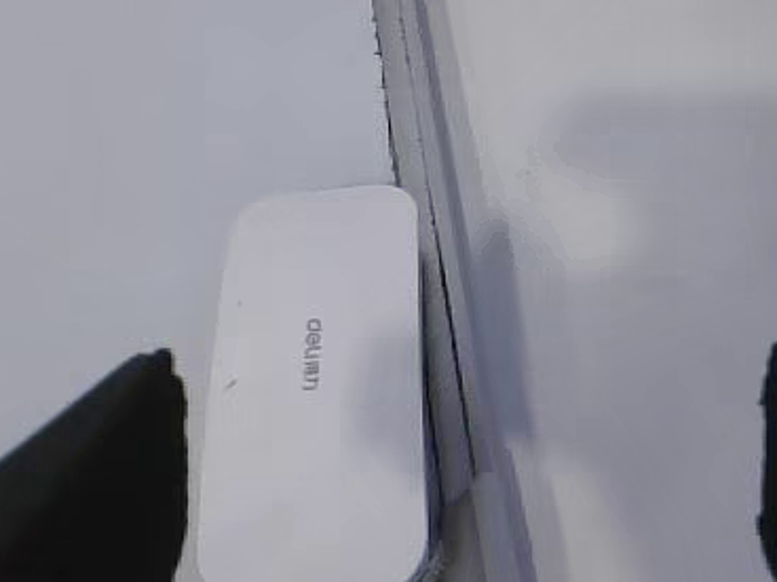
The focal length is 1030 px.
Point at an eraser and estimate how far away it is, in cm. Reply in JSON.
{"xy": [321, 395], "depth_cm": 29.0}
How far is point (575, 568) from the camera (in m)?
0.29
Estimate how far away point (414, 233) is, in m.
0.32
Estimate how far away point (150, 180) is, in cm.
37.9
